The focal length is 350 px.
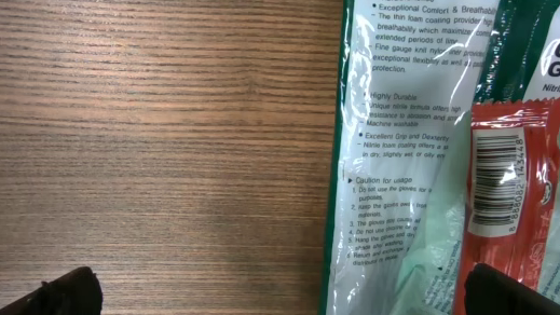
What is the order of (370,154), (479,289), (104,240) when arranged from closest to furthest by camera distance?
(479,289) → (370,154) → (104,240)

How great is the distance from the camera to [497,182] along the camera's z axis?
0.097m

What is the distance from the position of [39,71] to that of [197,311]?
4.81 inches

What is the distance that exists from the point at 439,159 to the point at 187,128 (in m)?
0.101

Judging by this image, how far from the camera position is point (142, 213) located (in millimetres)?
151

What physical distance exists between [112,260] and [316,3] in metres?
0.138

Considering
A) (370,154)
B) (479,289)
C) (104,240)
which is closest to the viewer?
(479,289)

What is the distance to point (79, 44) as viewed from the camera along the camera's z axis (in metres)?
0.134

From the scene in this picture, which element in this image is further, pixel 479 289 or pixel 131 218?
pixel 131 218

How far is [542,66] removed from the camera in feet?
0.415

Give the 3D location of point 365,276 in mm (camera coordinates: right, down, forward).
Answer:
(35, 49, 142)

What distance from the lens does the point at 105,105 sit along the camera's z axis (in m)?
0.139

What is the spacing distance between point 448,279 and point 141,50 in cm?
14.5

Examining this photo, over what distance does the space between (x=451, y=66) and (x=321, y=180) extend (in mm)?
66

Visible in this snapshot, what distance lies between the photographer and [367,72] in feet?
0.413

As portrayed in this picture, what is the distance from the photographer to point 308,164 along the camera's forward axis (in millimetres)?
147

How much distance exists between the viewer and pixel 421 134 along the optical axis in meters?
0.133

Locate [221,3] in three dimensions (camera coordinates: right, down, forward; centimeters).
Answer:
(-2.2, -5.7, 13.2)

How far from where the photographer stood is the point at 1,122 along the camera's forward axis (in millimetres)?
140

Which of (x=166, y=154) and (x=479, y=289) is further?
(x=166, y=154)

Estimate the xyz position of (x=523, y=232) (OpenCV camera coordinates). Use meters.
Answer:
(0.073, 0.023, 0.103)

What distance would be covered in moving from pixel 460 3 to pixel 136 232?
0.155 meters
